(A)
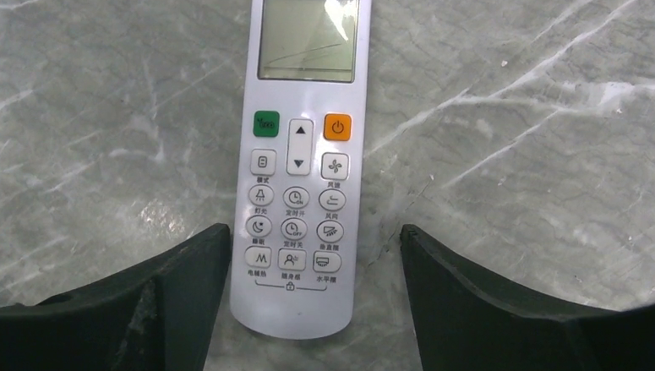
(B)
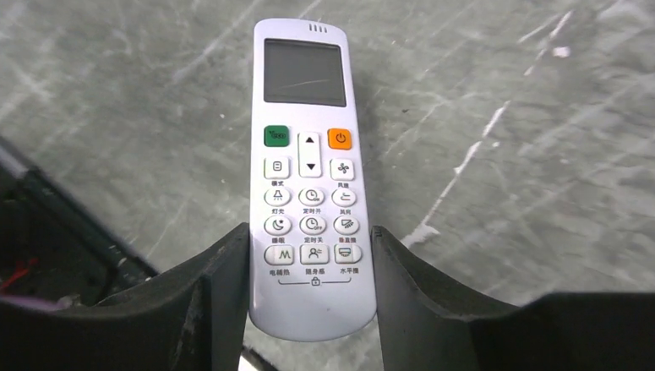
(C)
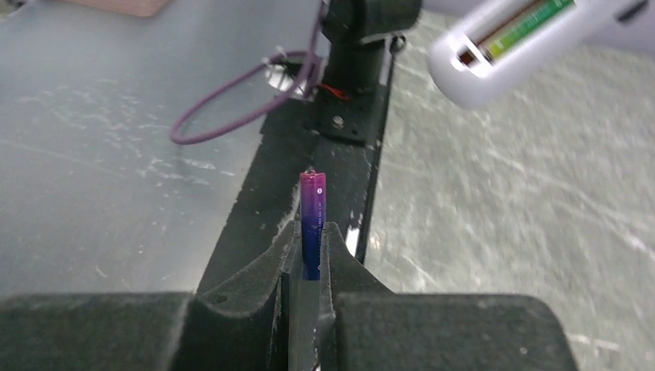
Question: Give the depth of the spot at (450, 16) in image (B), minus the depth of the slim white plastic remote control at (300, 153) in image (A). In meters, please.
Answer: 0.082m

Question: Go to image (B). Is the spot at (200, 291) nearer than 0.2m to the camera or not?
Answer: Yes

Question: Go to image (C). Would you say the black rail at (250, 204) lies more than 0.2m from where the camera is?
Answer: Yes

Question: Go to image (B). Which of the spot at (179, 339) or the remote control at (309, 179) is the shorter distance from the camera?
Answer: The spot at (179, 339)

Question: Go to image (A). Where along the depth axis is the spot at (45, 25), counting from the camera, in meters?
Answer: Approximately 0.161m

